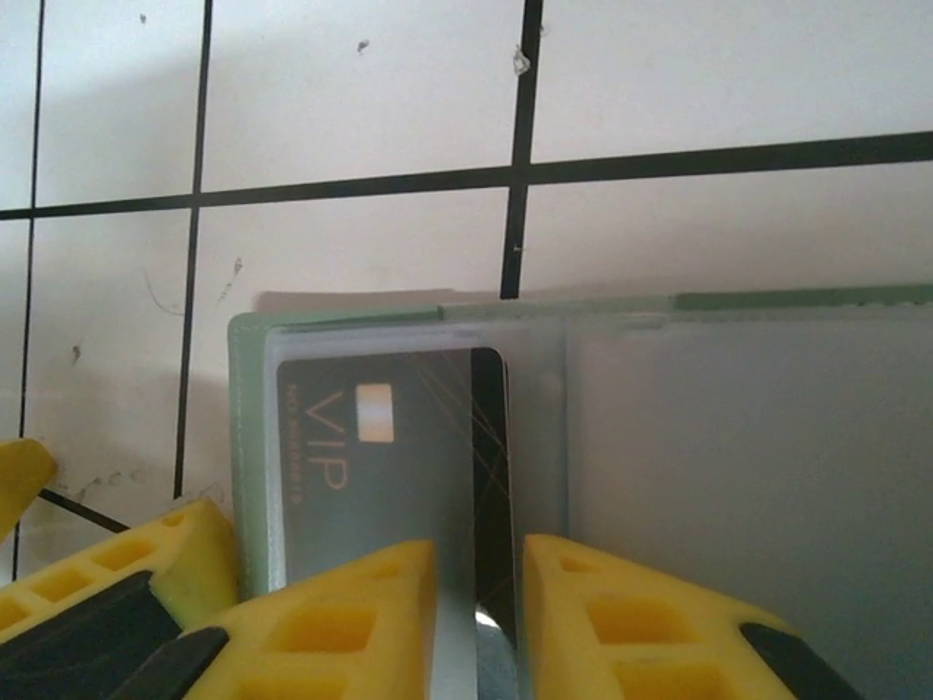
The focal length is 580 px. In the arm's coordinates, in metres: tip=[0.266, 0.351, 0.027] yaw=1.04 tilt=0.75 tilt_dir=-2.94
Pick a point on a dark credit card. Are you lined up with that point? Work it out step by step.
Dark credit card: at (365, 467)
Spot straight below the gripper: (513, 551)
Error right in the picture ≈ -0.033 m
Error up in the picture ≈ 0.013 m
Picture right, in the arm's axes = (cos(yaw), sin(yaw)) = (cos(1.04), sin(1.04)) = (0.506, 0.862)
Picture up, in the arm's axes = (-sin(yaw), cos(yaw)) = (-0.862, 0.506)
Move = error right × picture right + error up × picture up = -0.033 × (0.506, 0.862) + 0.013 × (-0.862, 0.506) = (-0.028, -0.022) m
Target = tip + move = (0.266, 0.351) + (-0.028, -0.022) = (0.238, 0.329) m
Distance to move = √((-0.028)² + (-0.022)²) = 0.036 m
Lined up (within 0.02 m)? 0.036 ≥ 0.02, so no
